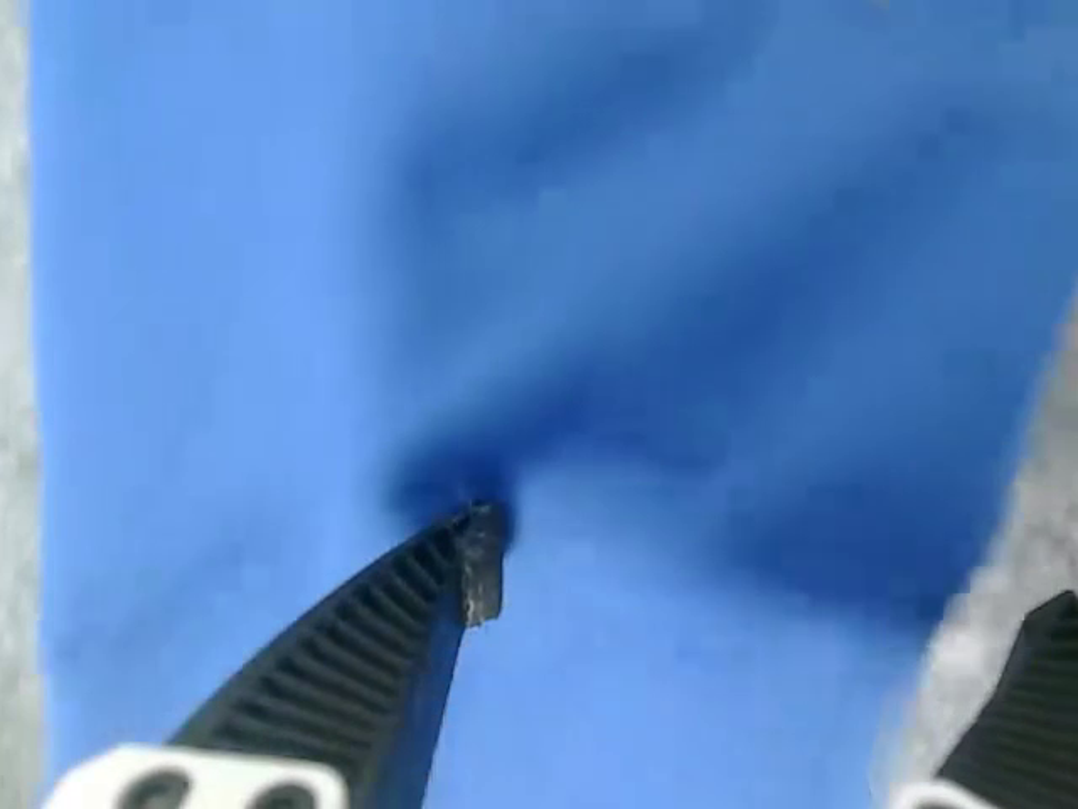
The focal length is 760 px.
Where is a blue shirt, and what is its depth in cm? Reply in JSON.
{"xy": [588, 255], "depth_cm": 12.7}
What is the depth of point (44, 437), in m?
0.15
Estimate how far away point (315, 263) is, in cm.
13.3
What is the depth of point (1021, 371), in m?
0.13
